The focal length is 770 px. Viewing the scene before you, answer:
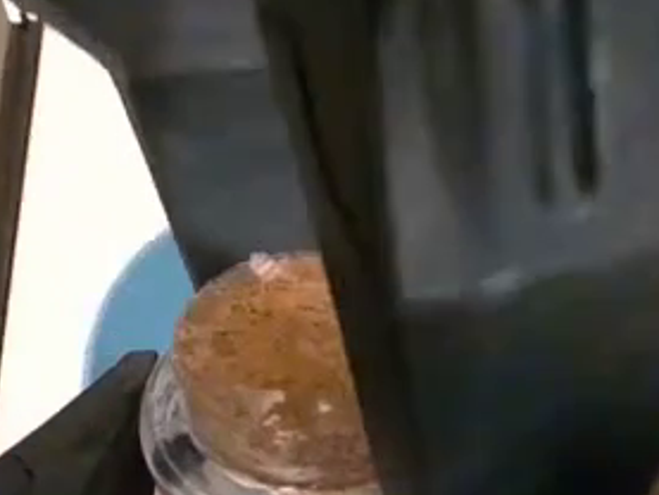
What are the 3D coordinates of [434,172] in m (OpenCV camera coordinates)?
(0.006, -0.004, 0.045)

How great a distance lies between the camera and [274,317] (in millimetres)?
84

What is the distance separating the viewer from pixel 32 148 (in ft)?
1.261

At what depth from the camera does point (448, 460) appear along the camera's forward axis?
0.056 m

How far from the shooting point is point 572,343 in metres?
0.050

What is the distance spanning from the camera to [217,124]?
4.45 inches

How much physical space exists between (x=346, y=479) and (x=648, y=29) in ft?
0.161

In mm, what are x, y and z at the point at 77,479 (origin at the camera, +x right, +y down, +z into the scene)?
(-22, 21, 66)

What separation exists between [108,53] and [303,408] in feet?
0.198

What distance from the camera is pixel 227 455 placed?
0.252 ft

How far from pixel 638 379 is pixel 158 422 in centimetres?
5.0

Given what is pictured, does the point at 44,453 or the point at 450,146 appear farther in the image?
the point at 44,453

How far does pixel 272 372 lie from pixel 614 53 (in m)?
0.048

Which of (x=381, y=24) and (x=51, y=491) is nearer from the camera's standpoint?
(x=381, y=24)

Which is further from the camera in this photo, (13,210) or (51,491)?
(13,210)

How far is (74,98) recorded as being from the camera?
15.24 inches

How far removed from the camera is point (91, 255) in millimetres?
361

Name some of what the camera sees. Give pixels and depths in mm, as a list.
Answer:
- spice jar (267, 453): 76 mm
